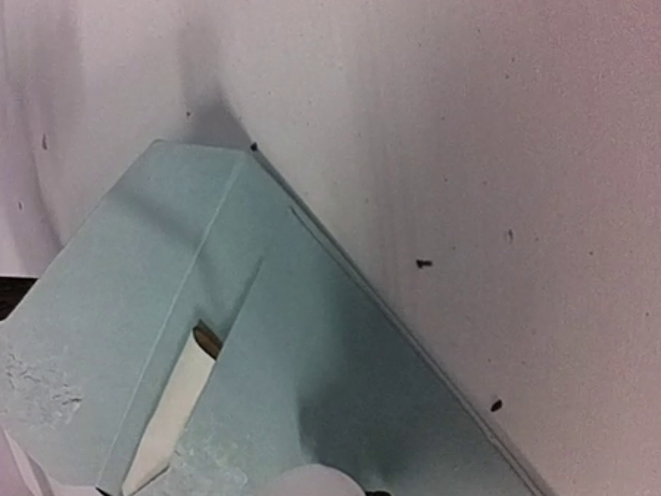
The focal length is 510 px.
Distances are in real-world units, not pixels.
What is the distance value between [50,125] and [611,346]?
19.2 cm

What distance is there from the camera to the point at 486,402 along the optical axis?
0.080m

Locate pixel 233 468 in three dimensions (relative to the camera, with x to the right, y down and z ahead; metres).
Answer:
(-0.028, 0.065, 0.137)

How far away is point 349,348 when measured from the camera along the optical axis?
9.8 cm

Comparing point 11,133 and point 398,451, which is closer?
point 398,451

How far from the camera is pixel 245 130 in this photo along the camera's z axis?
0.102 meters

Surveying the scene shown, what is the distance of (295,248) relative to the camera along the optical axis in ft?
0.330

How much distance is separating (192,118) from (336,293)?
0.054 metres

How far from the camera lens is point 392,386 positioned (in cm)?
9.3

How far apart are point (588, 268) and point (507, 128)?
0.075 ft

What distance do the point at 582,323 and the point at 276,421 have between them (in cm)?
7.9

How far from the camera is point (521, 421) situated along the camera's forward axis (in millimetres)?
77

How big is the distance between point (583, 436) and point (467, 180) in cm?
4.5

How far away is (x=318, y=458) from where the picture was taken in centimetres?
11.2

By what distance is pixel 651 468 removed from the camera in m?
0.063

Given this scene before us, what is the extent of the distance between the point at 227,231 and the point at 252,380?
37mm

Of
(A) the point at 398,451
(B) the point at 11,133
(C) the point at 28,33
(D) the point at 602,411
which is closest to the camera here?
(D) the point at 602,411

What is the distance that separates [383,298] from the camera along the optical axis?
0.090 metres

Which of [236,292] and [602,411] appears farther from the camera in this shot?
[236,292]

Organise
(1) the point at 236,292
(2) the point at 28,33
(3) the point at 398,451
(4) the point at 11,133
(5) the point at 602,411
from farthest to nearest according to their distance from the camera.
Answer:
(4) the point at 11,133 > (2) the point at 28,33 > (1) the point at 236,292 > (3) the point at 398,451 > (5) the point at 602,411

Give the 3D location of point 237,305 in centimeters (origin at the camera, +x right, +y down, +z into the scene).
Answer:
(-2.2, 1.3, 11.6)

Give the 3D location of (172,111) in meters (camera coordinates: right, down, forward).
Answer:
(-0.038, -0.034, 0.117)

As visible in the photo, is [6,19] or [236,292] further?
[6,19]
